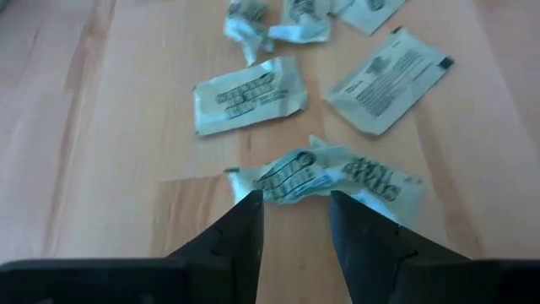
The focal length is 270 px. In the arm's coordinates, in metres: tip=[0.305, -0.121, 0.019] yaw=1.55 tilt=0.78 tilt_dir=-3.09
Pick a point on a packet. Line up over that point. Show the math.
Packet: pixel (372, 97)
Going straight down, the gripper lands at: (297, 210)
Error right in the picture ≈ 0.040 m
Error up in the picture ≈ 0.054 m
Picture right, in the arm's axes = (cos(yaw), sin(yaw)) = (cos(1.55), sin(1.55)) = (0.021, 1.000)
Picture up, in the arm's axes = (-sin(yaw), cos(yaw)) = (-1.000, 0.021)
Move = error right * picture right + error up * picture up = 0.040 * (0.021, 1.000) + 0.054 * (-1.000, 0.021) = (-0.053, 0.041) m
Target = tip + move = (0.305, -0.121) + (-0.053, 0.041) = (0.252, -0.080) m
Length of the move = sqrt((-0.053)^2 + 0.041^2) = 0.067 m
Lined up before the move (within 0.02 m)? 0.067 >= 0.02, so no
